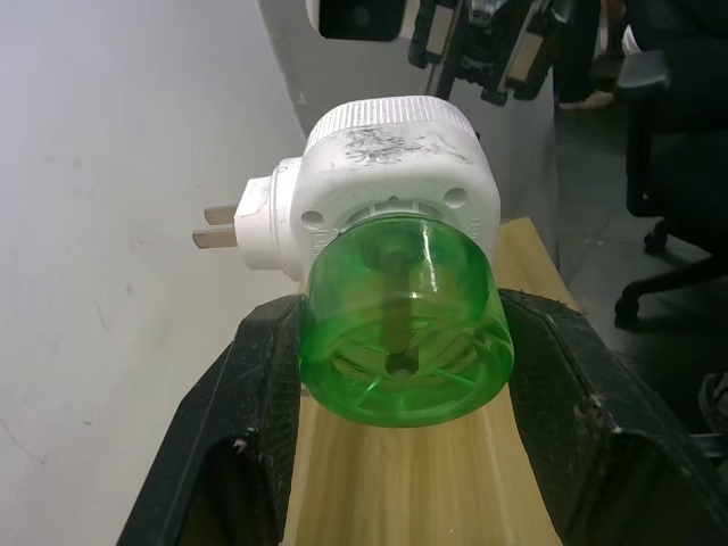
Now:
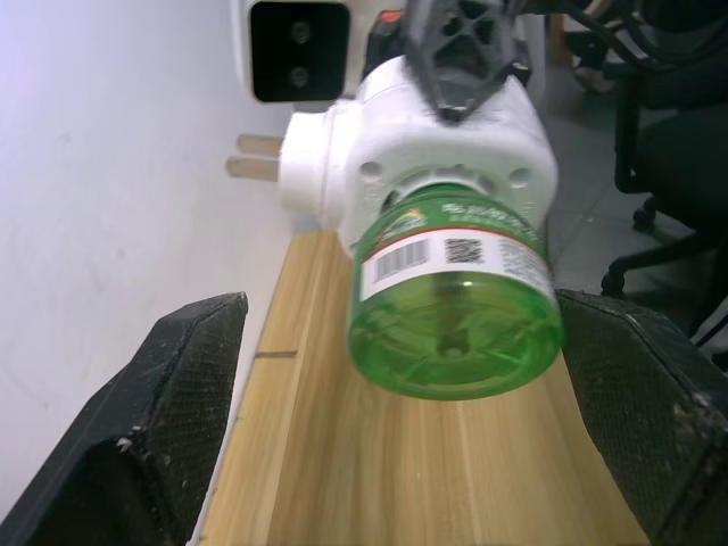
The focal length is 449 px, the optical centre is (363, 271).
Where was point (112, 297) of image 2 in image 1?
[118, 337]
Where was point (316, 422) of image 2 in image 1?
[335, 468]
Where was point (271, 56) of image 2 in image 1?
moved
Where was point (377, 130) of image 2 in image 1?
moved
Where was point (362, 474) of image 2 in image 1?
[388, 529]
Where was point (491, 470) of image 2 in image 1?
[532, 525]
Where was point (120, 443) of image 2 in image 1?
on the gripper
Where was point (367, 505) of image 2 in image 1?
out of view
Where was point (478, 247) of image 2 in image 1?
moved
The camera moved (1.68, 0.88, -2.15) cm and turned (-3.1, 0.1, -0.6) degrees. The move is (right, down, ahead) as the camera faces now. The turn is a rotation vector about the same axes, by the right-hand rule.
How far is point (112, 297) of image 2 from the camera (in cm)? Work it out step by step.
Match in image 1: (118, 337)
Lens distortion: small
Without the rotation = (118, 337) rotated by (3.1, -0.1, 0.6) degrees = (118, 310)
Disparity in y = 310 − 297 = 13 px
Pixels from centre = 310 − 271 = 39 px
Depth = (focal length × move down − pixels from centre × move ahead) ÷ disparity = (449 × 0.88 − 39 × (-2.15)) ÷ 13 = (395.12 − (-83.85)) ÷ 13 = 478.97 ÷ 13 = 36.8 cm
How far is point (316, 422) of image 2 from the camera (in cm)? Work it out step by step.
Match in image 1: (335, 468)
Lens distortion: small
Without the rotation = (335, 468) rotated by (3.1, -0.1, 0.6) degrees = (333, 439)
Disparity in x = 333 − 316 = 17 px
Pixels from centre = 333 − 363 = -30 px
Depth = (focal length × move right − pixels from centre × move ahead) ÷ disparity = (449 × 1.68 − (-30) × (-2.15)) ÷ 17 = (754.32 − 64.5) ÷ 17 = 689.82 ÷ 17 = 40.6 cm
